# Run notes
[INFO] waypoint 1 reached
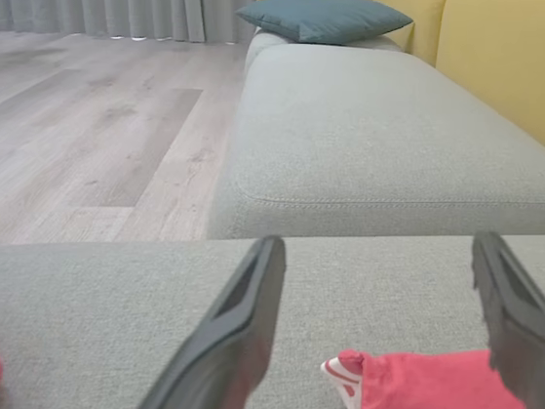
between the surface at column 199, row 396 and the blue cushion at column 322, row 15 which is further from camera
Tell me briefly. It's the blue cushion at column 322, row 15.
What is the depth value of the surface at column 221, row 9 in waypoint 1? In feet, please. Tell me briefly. 11.7 feet from the camera.
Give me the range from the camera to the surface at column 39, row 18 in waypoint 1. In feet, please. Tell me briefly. Around 11.8 feet.
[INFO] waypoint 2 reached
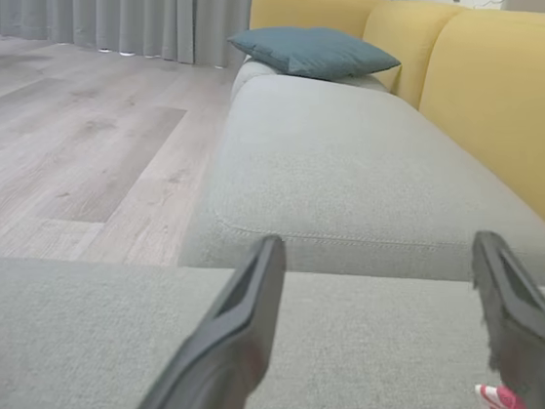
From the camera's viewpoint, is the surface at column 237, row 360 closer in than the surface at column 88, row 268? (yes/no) Yes.
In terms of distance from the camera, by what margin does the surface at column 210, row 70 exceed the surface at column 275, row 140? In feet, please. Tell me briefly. Roughly 8.6 feet.
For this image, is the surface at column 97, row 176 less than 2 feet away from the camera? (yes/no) No.
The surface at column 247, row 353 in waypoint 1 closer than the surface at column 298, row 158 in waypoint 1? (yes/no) Yes.
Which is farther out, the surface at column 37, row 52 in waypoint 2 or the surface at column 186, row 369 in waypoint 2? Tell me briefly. I think the surface at column 37, row 52 in waypoint 2.
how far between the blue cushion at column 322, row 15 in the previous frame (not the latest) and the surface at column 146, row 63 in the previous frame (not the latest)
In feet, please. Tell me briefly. Roughly 5.1 feet in a straight line.
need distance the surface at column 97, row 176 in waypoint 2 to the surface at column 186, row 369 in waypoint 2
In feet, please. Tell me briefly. roughly 5.2 feet
